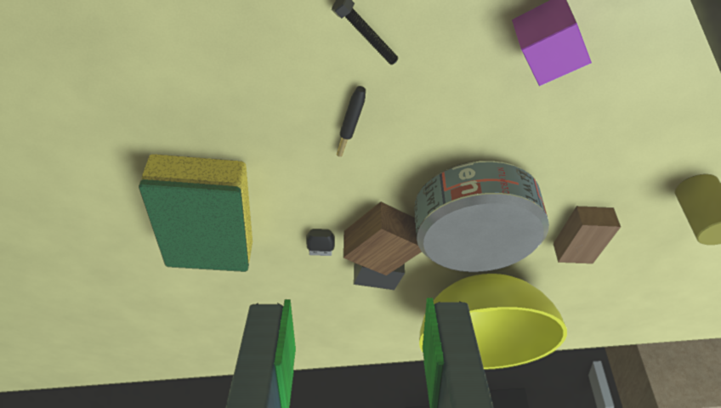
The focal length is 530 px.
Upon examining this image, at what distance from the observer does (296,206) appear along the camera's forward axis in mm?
372

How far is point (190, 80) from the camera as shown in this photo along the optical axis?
0.940 ft

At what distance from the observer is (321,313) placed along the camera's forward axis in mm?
499

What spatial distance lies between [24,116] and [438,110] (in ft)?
0.793

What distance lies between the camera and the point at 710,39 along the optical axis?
0.189m

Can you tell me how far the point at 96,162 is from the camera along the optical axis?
33.8 centimetres

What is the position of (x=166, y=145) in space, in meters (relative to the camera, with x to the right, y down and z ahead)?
(-0.120, -0.036, 0.326)

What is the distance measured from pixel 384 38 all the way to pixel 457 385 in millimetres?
205

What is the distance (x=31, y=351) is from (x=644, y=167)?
619 mm

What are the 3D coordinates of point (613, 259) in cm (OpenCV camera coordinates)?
(20.4, 4.5, 42.4)

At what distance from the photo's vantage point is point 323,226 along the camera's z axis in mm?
391

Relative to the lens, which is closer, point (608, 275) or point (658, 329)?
point (608, 275)

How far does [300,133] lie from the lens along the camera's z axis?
0.317 meters

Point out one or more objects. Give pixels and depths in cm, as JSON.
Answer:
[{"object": "plug", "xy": [351, 117], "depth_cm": 29.6}, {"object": "bolt", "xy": [364, 29], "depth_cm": 25.3}, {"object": "can", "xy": [480, 216], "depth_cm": 32.3}, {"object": "sponge", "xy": [199, 212], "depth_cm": 33.2}, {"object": "block", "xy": [382, 239], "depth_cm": 36.2}, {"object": "cube", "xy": [551, 41], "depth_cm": 23.7}]

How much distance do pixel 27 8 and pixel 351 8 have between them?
6.17 inches

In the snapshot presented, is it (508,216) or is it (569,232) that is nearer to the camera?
(508,216)

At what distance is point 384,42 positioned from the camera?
26.7 centimetres
